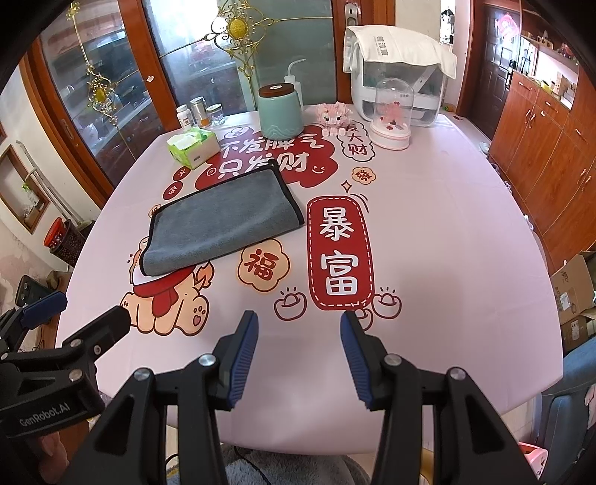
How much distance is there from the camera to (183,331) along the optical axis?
0.981ft

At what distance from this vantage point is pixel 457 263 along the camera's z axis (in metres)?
0.310

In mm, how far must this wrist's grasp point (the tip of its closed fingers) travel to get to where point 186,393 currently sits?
80

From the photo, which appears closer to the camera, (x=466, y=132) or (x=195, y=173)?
(x=195, y=173)

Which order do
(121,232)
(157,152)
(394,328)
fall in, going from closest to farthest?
(394,328), (121,232), (157,152)

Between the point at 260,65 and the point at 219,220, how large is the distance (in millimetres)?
622

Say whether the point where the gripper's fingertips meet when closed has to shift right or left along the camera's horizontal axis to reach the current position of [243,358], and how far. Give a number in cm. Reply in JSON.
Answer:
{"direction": "left", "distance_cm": 2.6}

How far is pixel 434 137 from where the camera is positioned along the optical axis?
0.510 meters

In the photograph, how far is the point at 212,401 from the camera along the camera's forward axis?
6.6cm

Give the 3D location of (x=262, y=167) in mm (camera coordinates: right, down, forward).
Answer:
(-78, -191, 457)

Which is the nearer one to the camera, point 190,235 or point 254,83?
point 190,235

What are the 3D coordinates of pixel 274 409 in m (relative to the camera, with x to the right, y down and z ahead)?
(-0.031, 0.189, 0.237)

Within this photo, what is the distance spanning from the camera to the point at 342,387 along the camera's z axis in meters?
0.244

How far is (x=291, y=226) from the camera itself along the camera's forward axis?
0.360m

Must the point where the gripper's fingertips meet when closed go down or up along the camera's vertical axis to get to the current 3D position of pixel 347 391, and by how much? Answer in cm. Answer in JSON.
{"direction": "down", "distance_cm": 12.9}

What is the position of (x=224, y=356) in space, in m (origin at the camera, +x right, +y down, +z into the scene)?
(-0.031, 0.041, 0.085)

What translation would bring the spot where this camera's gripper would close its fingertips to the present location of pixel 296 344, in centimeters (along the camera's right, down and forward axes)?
(-0.4, 7.7, 15.0)

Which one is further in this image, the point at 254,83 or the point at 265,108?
the point at 254,83

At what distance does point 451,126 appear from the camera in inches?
21.70

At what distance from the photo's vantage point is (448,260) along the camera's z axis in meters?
0.315

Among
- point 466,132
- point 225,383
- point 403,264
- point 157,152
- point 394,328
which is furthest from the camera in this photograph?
point 466,132

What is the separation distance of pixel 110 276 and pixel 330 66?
87.9cm

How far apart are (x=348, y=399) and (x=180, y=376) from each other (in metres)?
0.234

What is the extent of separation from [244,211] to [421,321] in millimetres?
339

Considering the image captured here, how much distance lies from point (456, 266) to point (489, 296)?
0.271 ft

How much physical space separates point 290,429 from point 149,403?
235 millimetres

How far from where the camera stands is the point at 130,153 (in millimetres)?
1200
